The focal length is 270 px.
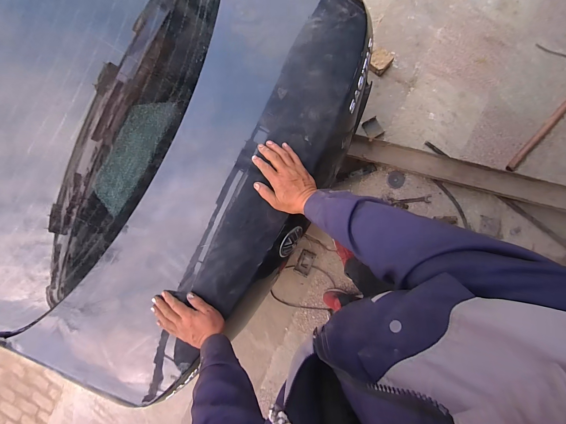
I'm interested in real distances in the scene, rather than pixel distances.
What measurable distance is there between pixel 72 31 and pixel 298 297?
1944mm

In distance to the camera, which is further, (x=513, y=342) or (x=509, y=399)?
(x=513, y=342)

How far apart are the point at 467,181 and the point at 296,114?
1171 millimetres

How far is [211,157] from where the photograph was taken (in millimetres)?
652

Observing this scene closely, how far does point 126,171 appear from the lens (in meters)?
0.644

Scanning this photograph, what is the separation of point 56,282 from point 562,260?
2597mm

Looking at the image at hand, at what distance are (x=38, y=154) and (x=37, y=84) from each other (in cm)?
41.9

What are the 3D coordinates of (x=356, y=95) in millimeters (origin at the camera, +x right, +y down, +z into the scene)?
(188, -299, 682)

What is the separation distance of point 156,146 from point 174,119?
0.261 ft

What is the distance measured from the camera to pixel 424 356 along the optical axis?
253mm

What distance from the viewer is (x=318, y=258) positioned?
1.489 m

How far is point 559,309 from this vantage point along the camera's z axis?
0.191 meters

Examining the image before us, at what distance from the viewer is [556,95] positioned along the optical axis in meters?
1.320

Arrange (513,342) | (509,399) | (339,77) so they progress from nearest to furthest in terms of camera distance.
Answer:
(509,399) → (513,342) → (339,77)

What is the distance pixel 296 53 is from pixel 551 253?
5.287ft

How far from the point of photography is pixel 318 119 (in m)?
0.647

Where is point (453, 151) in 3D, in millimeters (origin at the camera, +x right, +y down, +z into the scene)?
(901, -321, 1400)

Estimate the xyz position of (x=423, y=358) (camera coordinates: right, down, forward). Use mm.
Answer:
(133, 139, 251)

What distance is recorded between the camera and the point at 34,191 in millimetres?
1763

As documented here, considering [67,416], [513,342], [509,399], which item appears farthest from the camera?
[67,416]

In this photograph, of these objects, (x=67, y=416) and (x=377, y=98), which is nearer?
(x=377, y=98)

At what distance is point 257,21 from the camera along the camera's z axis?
0.630 meters

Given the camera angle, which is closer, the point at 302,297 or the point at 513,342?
the point at 513,342
